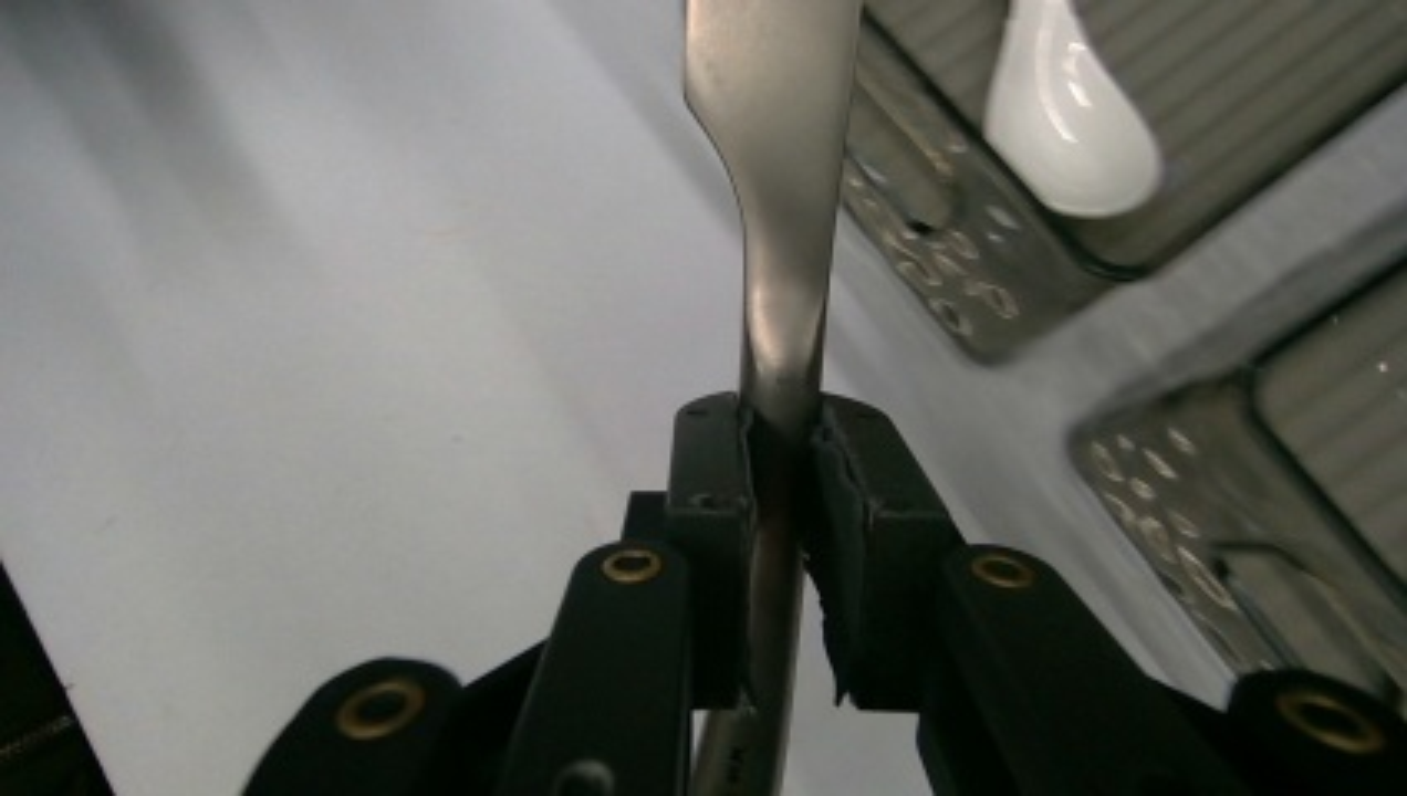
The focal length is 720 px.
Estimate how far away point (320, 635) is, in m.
0.202
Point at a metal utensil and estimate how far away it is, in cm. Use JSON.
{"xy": [768, 48], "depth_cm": 8.6}
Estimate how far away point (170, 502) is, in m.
0.213
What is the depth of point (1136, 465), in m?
0.181
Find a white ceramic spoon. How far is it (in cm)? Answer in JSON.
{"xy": [1066, 131], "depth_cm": 19.9}
